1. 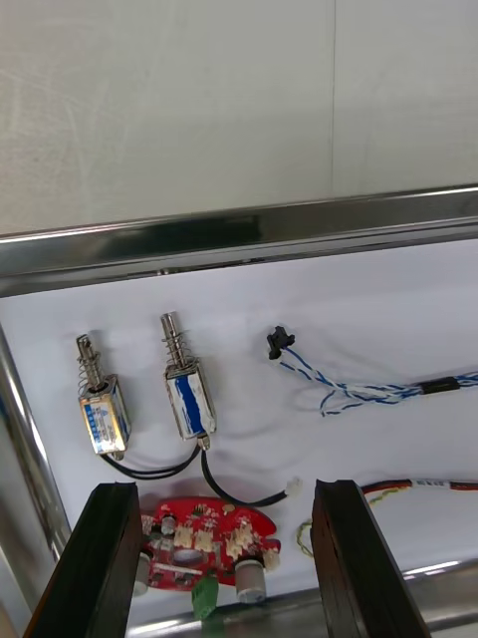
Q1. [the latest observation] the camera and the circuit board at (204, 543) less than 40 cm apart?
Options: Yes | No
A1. Yes

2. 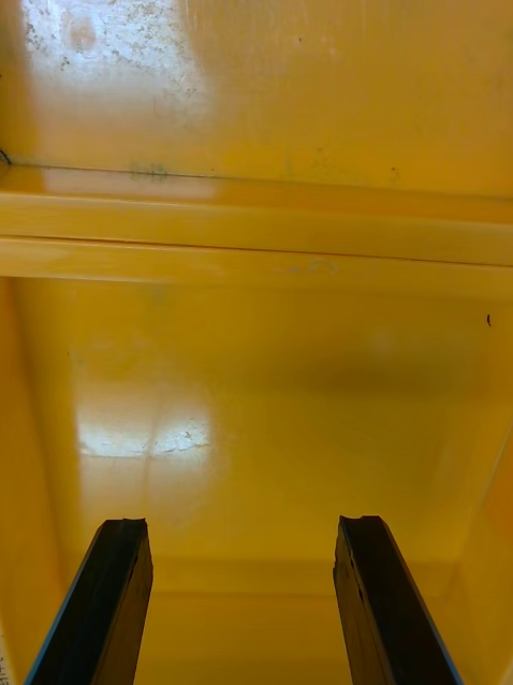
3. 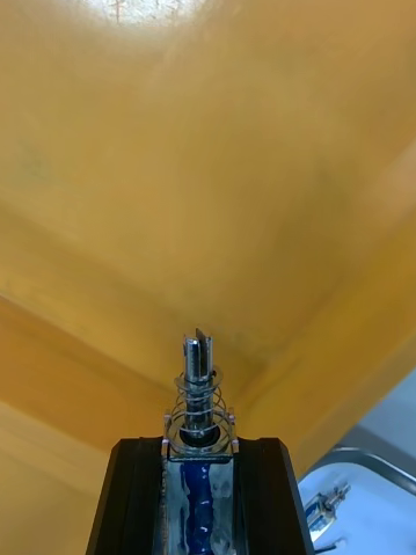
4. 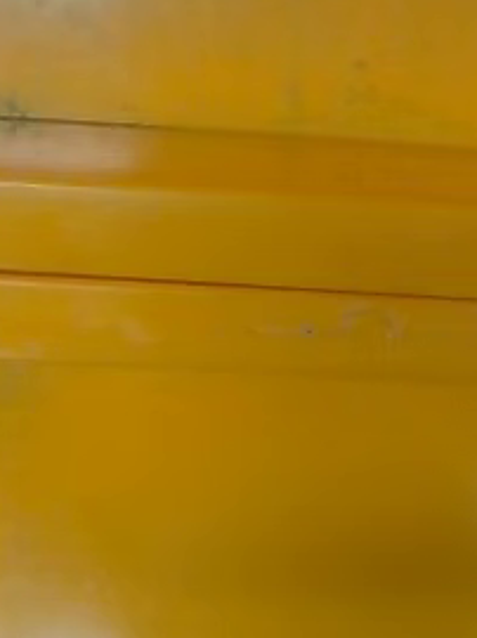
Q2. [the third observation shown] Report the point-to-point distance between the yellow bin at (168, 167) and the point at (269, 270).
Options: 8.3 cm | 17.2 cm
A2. 8.3 cm

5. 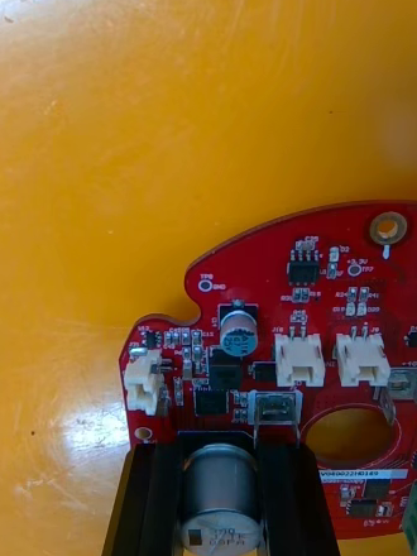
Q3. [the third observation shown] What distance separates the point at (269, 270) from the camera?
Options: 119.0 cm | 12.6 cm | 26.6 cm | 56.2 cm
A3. 26.6 cm

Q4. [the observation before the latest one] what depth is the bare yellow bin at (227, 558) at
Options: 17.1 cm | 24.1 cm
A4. 24.1 cm

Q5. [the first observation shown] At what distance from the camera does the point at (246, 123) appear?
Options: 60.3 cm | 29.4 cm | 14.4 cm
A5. 14.4 cm

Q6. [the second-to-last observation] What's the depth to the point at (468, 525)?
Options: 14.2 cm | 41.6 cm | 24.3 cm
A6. 24.3 cm

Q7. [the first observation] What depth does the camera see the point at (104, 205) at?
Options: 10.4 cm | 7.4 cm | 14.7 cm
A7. 14.7 cm

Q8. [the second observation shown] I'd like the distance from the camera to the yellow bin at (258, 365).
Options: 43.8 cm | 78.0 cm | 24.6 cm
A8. 24.6 cm

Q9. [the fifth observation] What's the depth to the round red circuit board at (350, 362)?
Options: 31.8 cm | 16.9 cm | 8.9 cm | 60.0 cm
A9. 8.9 cm

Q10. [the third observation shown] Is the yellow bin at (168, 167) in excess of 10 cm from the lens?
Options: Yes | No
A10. Yes

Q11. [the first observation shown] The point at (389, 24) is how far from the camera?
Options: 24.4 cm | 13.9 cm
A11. 13.9 cm

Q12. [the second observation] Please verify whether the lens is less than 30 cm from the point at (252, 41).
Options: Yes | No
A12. Yes

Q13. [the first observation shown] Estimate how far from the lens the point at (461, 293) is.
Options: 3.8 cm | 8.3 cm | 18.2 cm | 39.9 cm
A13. 18.2 cm

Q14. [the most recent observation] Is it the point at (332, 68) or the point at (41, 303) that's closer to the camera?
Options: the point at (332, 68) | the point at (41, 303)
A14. the point at (332, 68)

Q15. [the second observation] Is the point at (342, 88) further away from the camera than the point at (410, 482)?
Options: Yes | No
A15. No

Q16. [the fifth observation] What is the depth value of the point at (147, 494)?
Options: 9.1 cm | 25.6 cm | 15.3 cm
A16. 9.1 cm

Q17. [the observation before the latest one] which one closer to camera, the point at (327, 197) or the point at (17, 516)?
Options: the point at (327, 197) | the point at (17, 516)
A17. the point at (327, 197)

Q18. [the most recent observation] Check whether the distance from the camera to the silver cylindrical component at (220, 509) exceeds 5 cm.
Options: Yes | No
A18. Yes

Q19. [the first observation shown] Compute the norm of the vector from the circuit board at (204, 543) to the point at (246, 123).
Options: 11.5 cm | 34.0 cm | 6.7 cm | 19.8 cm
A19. 19.8 cm

